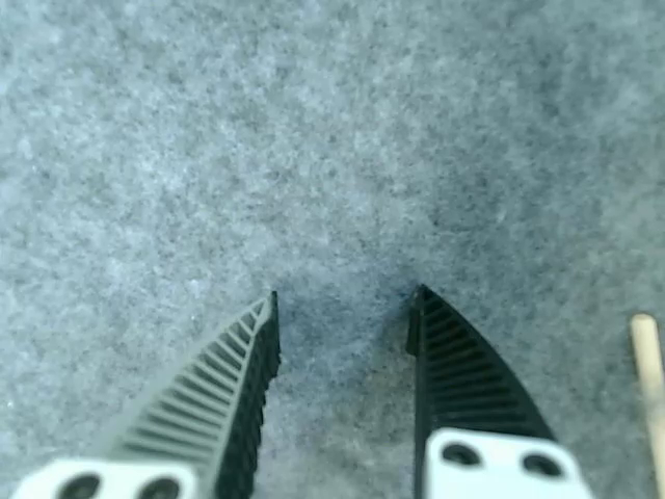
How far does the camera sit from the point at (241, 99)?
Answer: 10.7 cm
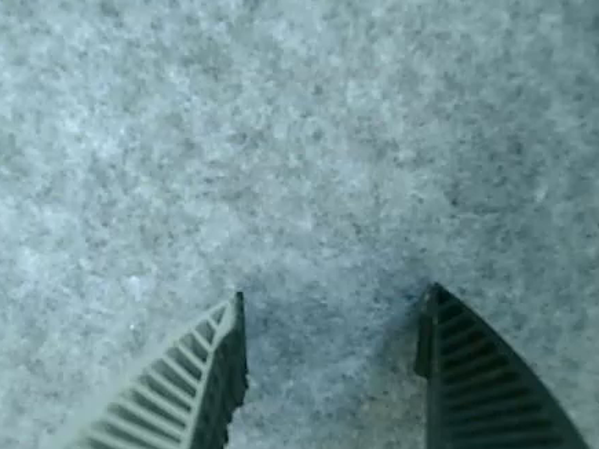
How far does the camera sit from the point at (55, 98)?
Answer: 10.8 cm
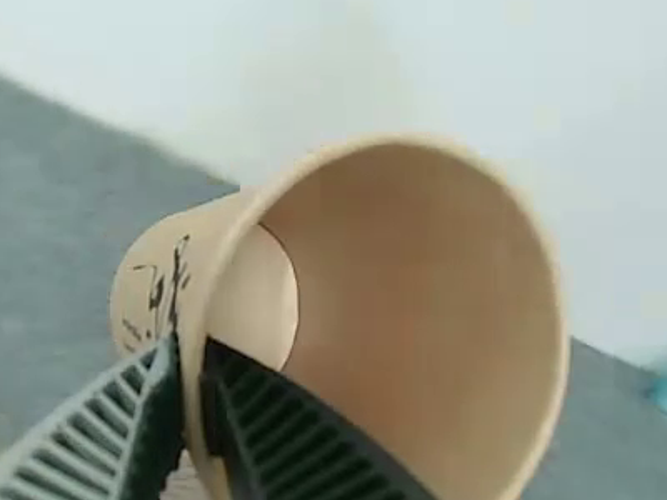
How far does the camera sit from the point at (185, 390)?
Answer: 12.3 cm
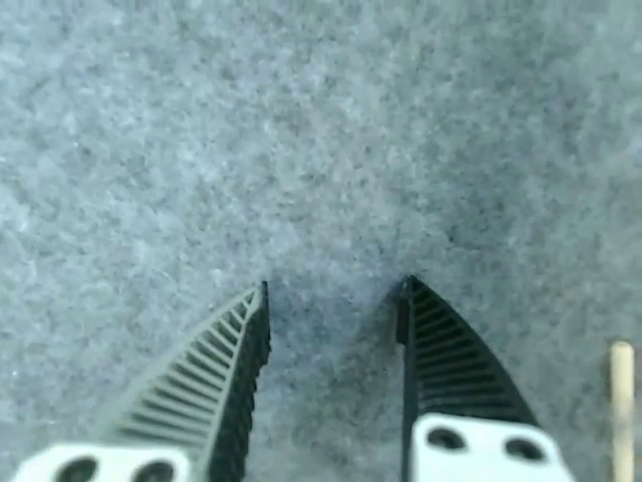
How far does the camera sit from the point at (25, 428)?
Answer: 13.2 cm
